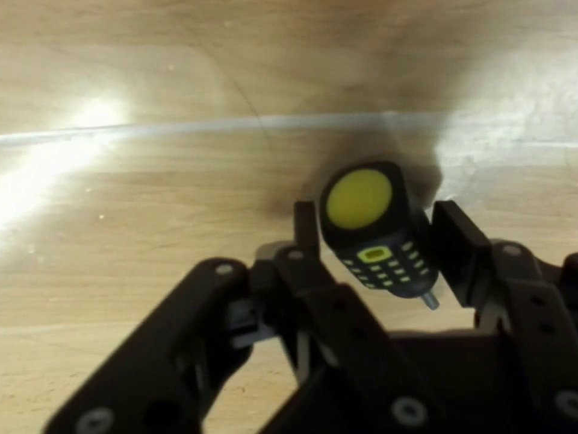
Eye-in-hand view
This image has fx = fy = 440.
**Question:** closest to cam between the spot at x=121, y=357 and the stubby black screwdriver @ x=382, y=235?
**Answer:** the spot at x=121, y=357

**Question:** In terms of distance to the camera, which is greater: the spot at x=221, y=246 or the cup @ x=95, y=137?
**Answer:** no cup in this image

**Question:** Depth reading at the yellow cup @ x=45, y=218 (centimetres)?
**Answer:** no yellow cup visible

